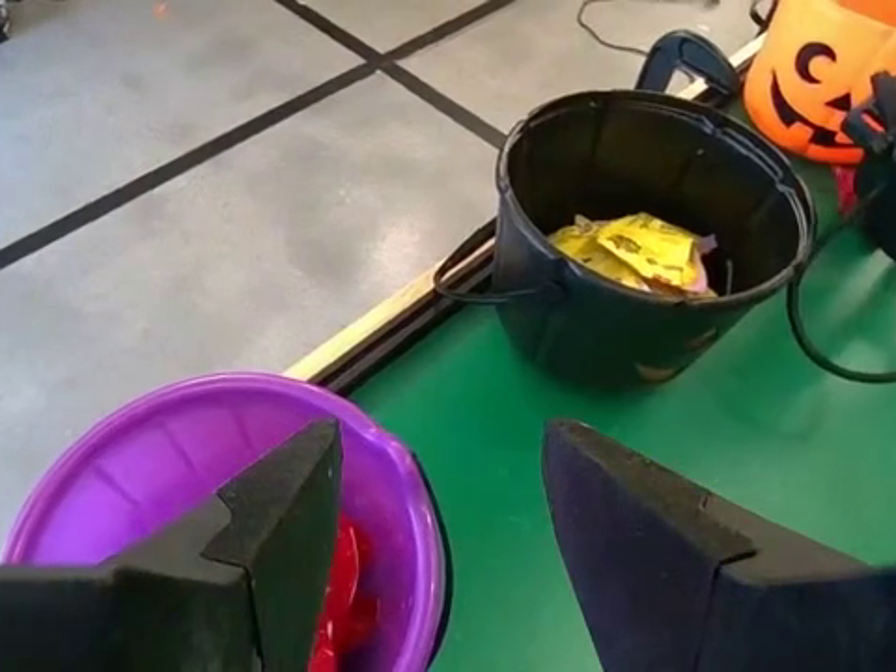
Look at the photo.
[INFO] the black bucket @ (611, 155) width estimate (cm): 15
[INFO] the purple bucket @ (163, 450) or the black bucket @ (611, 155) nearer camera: purple bucket
